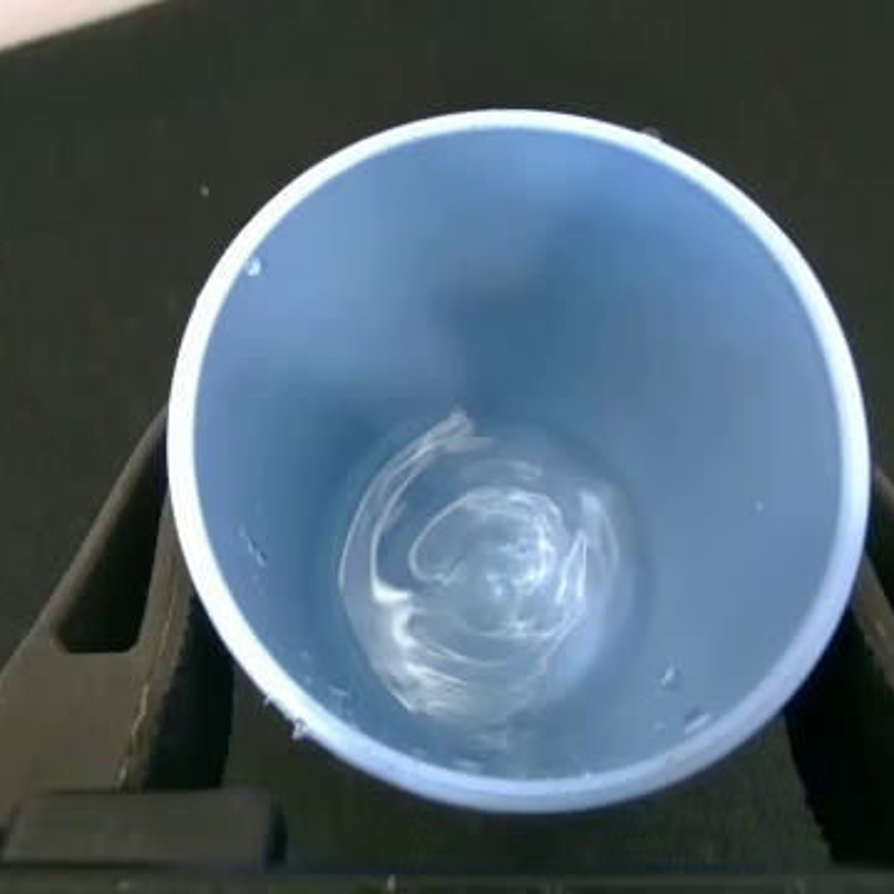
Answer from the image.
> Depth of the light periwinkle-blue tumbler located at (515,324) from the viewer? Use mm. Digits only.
114
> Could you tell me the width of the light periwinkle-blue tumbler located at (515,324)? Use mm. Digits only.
67
